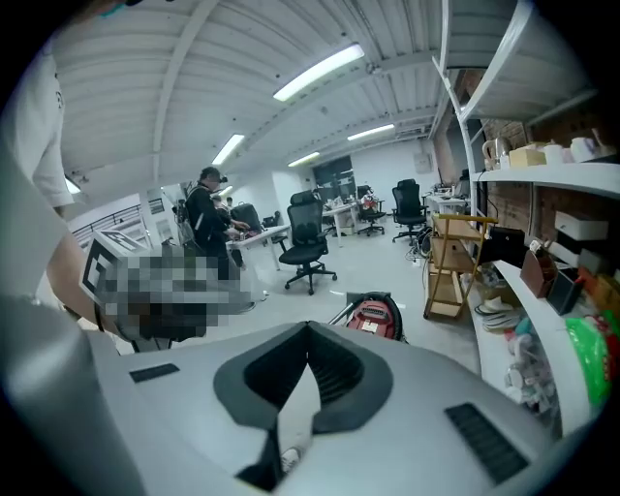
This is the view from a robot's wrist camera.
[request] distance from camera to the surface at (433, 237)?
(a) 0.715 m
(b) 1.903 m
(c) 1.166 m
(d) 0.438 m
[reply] c
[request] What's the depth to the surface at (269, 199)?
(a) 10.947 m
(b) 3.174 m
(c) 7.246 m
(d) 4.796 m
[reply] d
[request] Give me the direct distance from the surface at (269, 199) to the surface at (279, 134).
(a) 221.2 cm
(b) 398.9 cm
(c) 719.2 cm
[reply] a
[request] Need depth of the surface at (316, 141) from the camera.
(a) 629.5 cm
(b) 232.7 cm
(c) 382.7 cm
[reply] c
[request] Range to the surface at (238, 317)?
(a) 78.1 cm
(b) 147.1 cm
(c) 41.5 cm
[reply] b
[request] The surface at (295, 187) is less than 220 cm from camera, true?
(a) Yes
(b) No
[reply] b
